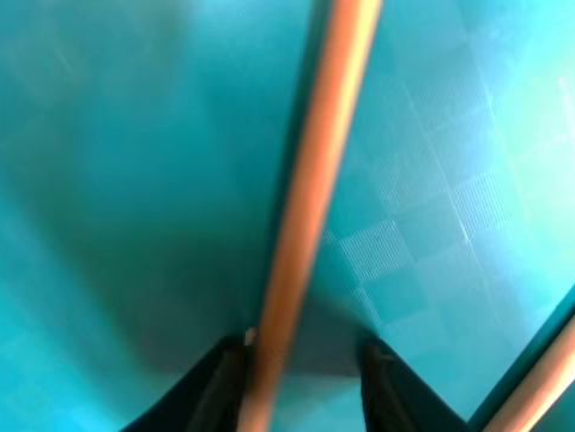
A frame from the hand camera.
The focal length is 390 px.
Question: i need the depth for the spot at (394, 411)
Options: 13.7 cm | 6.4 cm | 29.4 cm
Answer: 6.4 cm

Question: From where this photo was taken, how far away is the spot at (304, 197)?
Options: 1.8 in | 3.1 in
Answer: 3.1 in

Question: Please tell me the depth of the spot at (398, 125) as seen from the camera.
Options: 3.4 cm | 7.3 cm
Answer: 7.3 cm

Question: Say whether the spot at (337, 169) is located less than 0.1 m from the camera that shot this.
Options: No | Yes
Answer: Yes

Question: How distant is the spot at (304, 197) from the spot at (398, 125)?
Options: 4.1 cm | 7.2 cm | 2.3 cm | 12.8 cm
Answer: 2.3 cm

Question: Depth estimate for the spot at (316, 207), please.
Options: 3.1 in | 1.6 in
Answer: 3.1 in

